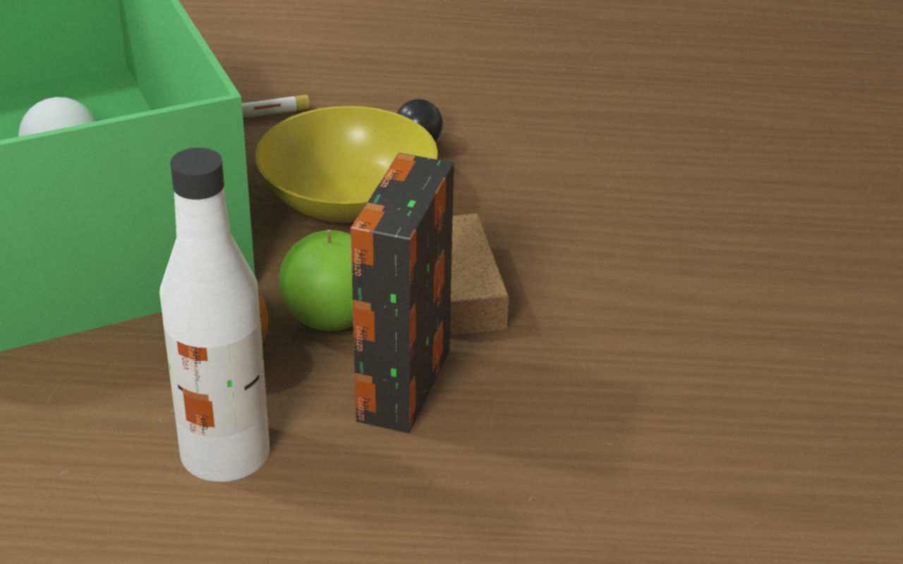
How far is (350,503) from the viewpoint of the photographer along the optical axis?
0.973 meters

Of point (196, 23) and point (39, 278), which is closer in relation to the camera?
point (39, 278)

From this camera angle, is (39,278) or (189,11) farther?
(189,11)

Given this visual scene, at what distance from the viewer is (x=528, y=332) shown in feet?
3.665

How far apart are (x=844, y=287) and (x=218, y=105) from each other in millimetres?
502

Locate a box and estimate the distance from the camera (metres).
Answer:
(402, 290), 0.953 metres

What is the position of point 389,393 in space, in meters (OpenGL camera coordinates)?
(-0.042, -0.075, -1.009)

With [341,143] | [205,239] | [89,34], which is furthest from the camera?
[89,34]

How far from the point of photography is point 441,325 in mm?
1057

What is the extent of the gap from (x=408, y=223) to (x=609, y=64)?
564 millimetres

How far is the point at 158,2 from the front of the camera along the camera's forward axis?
3.972 ft

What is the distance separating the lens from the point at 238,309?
35.83 inches

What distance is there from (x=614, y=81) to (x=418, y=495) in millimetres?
578

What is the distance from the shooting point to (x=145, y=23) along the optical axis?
4.204ft

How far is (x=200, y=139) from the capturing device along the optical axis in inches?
41.58

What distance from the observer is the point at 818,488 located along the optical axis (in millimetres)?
992

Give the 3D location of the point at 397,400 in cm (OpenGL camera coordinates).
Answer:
(-3.6, -8.0, -101.1)

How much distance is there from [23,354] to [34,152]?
163 mm

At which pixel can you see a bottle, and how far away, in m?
(212, 330), 0.910 m
